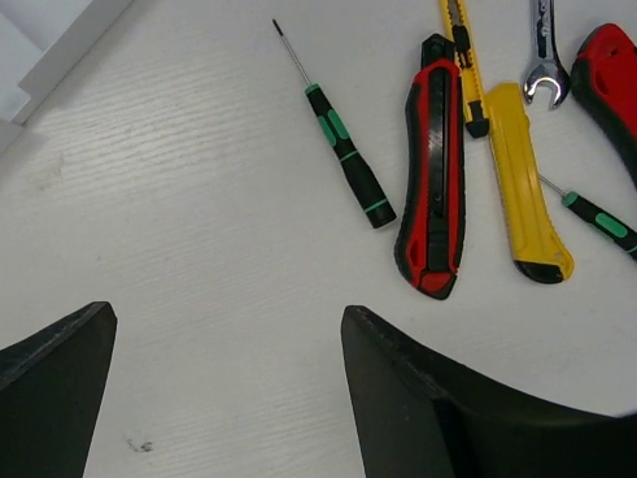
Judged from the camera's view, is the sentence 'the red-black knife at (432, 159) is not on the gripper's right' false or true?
False.
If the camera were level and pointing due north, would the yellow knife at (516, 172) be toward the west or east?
East.
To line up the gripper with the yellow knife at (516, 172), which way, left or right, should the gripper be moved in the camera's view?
Right.
